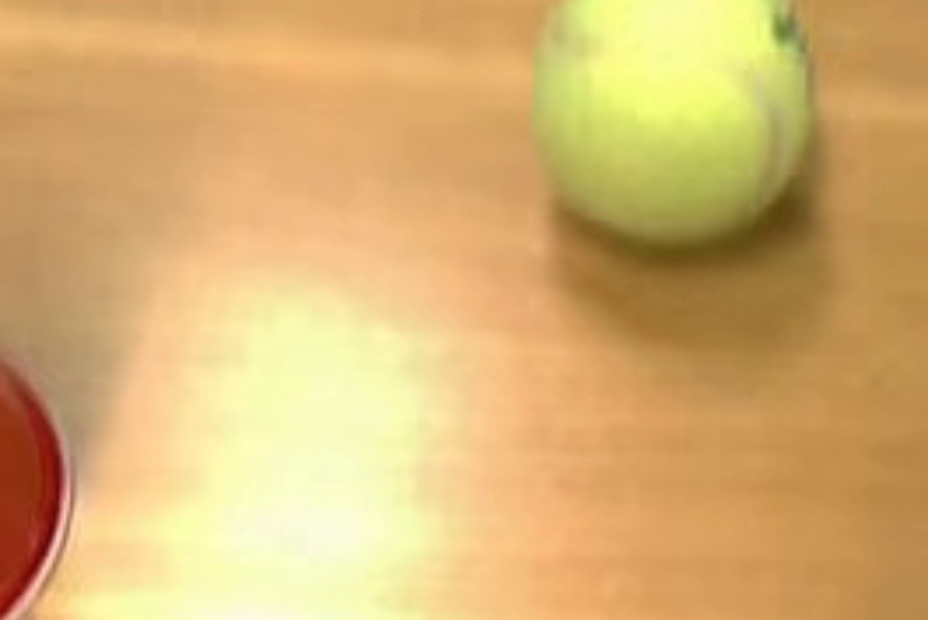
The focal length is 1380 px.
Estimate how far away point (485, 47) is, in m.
0.36
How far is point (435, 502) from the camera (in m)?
0.30
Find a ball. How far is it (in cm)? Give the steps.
Position in the image: (677, 64)
Edge pixels: (537, 96), (810, 96)
Size in the image = 810 − 537 = 273 px
Actual size ≈ 5.9 cm
Distance = focal length × actual size / size in the image = 1380 × 5.9 / 273 = 29.8 cm
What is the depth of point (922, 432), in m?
0.31
